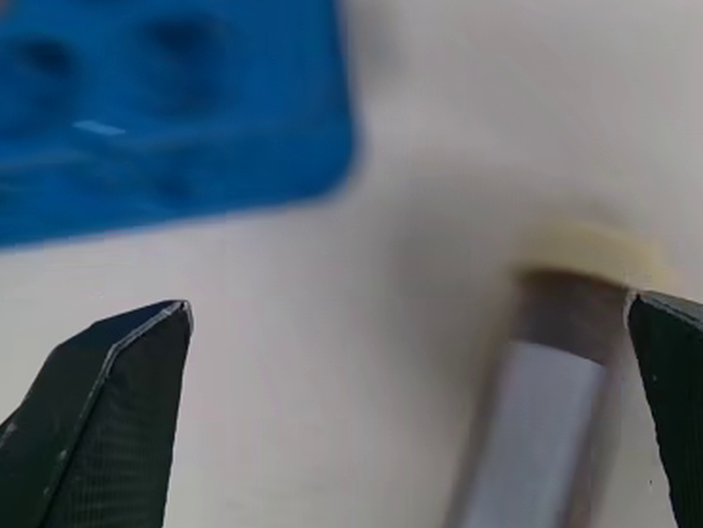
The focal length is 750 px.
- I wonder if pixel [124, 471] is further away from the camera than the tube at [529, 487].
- no
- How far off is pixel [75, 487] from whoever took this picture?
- 6.4 cm
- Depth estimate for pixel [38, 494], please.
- 6.1 cm
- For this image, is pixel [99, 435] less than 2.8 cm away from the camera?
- no
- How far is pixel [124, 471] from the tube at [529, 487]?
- 9.4 cm
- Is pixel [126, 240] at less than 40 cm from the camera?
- yes
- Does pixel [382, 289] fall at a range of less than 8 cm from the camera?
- no
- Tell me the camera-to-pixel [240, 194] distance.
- 18.8 cm
